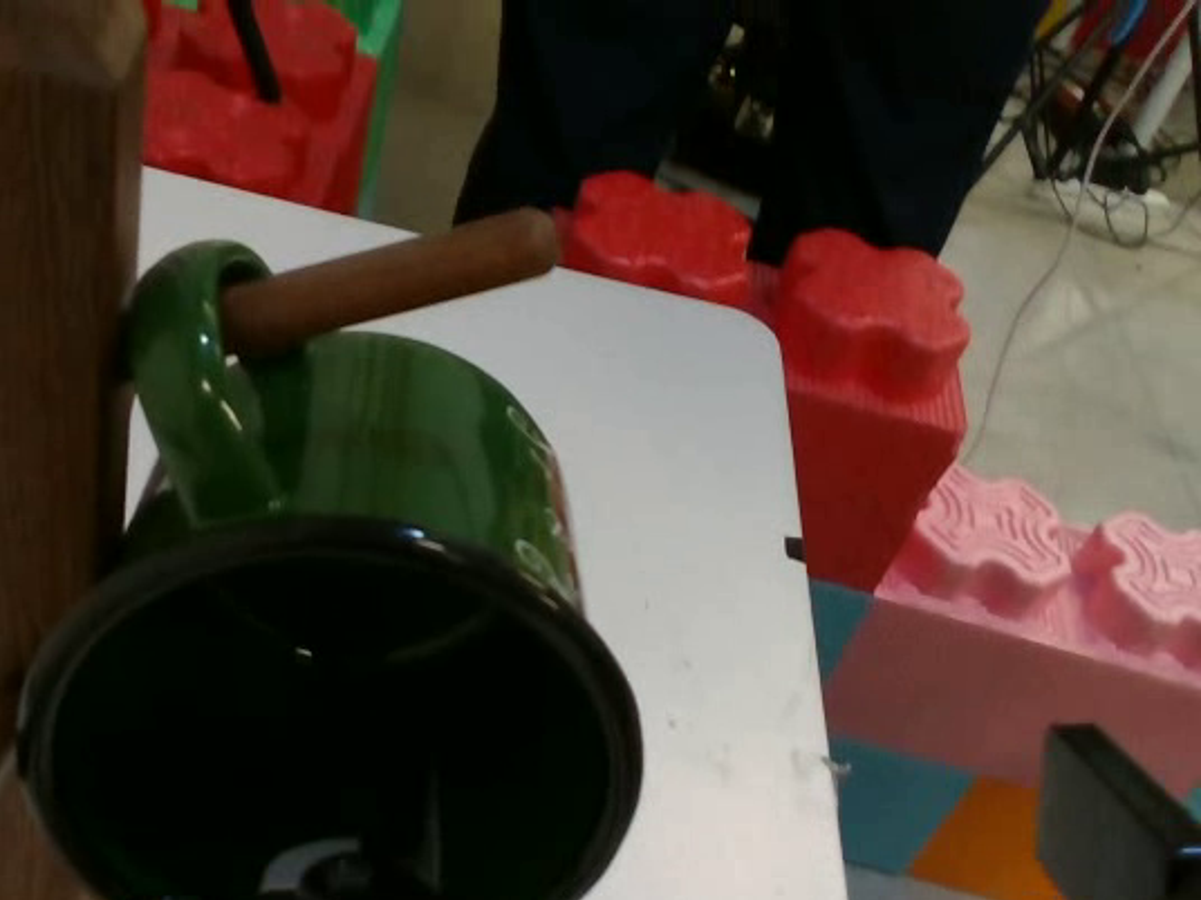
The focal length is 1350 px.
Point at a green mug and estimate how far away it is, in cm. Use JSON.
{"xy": [337, 643], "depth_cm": 25.9}
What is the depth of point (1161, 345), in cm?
220.0
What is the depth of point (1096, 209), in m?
2.503
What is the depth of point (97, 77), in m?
0.160
